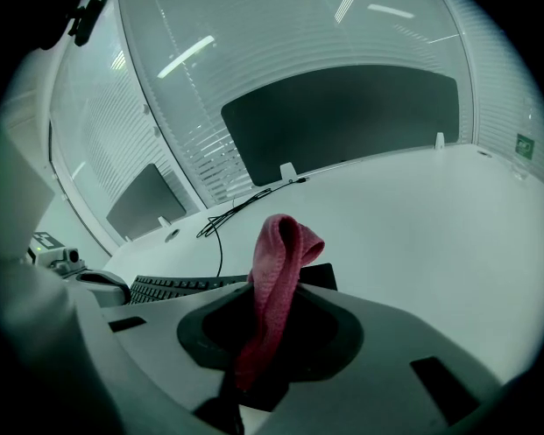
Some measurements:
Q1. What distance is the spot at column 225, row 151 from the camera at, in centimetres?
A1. The spot at column 225, row 151 sits about 36.5 cm away.

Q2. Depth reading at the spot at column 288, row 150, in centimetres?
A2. The depth is 31.6 cm.

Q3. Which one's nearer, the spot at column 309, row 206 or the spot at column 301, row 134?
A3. Looks like the spot at column 309, row 206.

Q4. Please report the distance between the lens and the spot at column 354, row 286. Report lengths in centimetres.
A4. 10.7 cm.

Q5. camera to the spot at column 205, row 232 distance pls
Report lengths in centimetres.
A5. Estimated at 31.8 cm.

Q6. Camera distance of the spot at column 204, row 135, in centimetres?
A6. It's about 34.0 cm away.

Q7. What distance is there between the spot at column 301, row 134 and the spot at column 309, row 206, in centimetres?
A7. That's roughly 18.9 cm.

